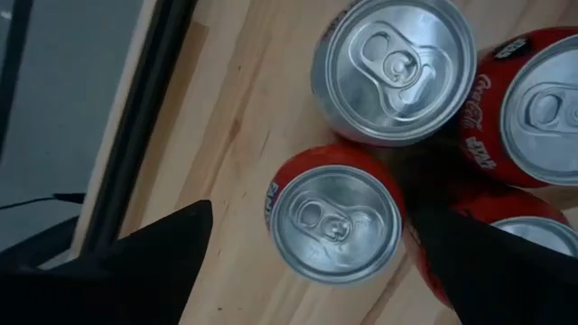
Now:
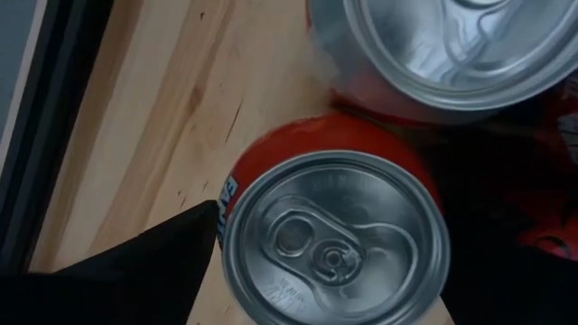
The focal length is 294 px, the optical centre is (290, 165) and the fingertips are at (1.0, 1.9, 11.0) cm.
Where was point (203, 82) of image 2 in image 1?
[241, 116]
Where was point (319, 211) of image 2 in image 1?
[325, 199]
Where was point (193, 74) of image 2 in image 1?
[234, 110]
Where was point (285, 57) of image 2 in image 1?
[300, 97]
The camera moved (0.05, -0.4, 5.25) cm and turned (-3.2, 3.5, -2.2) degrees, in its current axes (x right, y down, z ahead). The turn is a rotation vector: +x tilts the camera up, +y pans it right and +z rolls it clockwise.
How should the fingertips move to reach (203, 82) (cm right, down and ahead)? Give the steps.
Match in image 1: (241, 116)
Lens distortion: small
With the camera's turn undone = (241, 116) rotated by (3.2, -3.5, 2.2) degrees = (224, 96)
Shift in x = 224 - 203 = 21 px
Pixels from centre = 224 - 290 = -66 px
Depth = (focal length × move right - pixels from centre × move ahead) / shift = (294 × 0.05 - (-66) × 5.25) / 21 = (14.7 - (-346.5)) / 21 = 361.2 / 21 = 17.2 cm
Right of the camera = (x - centre x) × depth / focal length = (203 - 290) × 17.2 / 294 = -5.1 cm
Down from the camera = (y - centre y) × depth / focal length = (82 - 165) × 17.2 / 294 = -4.9 cm
From the fingertips = (right, down, depth) - fingertips = (-5.1, -4.9, 17.2) - (1.0, 1.9, 11.0) = (-6.1, -6.8, 6.2) cm
Between the fingers? no
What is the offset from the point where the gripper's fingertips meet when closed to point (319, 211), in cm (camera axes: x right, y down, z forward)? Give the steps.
Match in image 1: (325, 199)
Lens distortion: small
With the camera's turn undone = (325, 199) rotated by (3.2, -3.5, 2.2) degrees = (306, 183)
Shift in y = 183 - 211 = -28 px
Pixels from centre = 183 - 165 = 18 px
Depth = (focal length × move down - pixels from centre × move ahead) / shift = (294 × (-0.4) - 18 × 5.25) / (-28) = (-117.6 - 94.5) / (-28) = -212.1 / (-28) = 7.6 cm
Right of the camera = (x - centre x) × depth / focal length = (319 - 290) × 7.6 / 294 = 0.7 cm
Down from the camera = (y - centre y) × depth / focal length = (211 - 165) × 7.6 / 294 = 1.2 cm
From the fingertips = (right, down, depth) - fingertips = (0.7, 1.2, 7.6) - (1.0, 1.9, 11.0) = (-0.3, -0.7, -3.4) cm
Between the fingers? no
